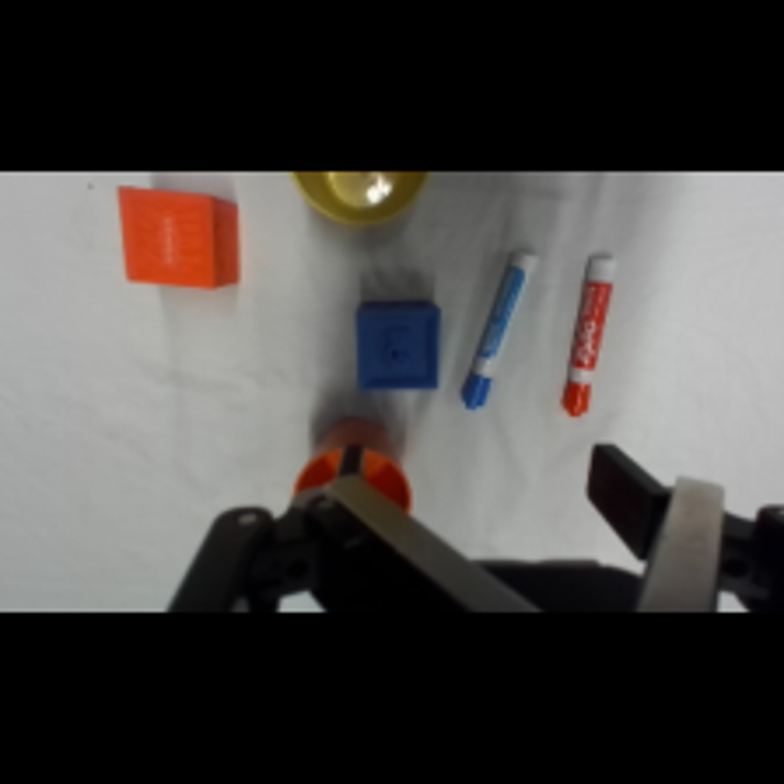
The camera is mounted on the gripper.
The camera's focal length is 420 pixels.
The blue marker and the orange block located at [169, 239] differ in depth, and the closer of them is the orange block.
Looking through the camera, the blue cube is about two hundred ninety-five millimetres away.
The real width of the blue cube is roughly fifty-four millimetres.
